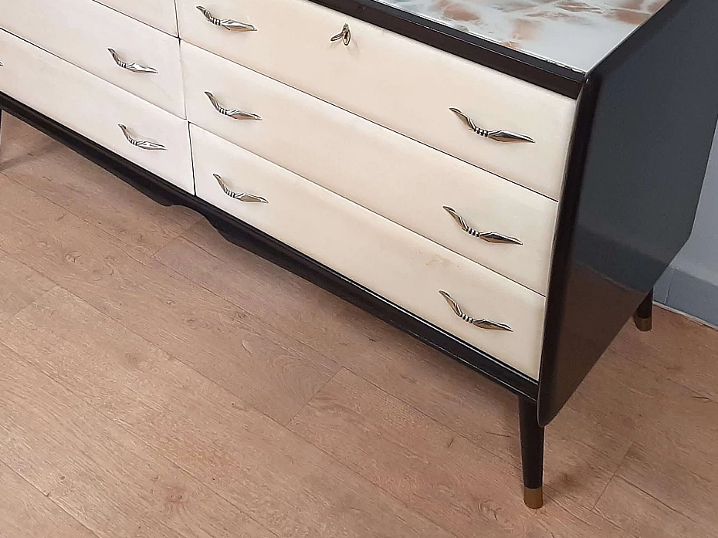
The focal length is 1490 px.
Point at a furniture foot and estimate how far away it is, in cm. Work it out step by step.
Pixel: (530, 452)
Edge pixels: (527, 398), (534, 510)
Size in pixels = √((534 - 527)² + (510 - 398)²) = 112 px
Physical size ≈ 18.1 cm
Depth = focal length × physical size / size in pixels = 1490 × 18.1 / 112 = 240.8 cm
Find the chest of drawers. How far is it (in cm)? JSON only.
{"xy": [336, 54], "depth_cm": 229.1}
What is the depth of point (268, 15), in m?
2.358
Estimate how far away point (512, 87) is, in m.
2.108
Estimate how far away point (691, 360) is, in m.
2.735
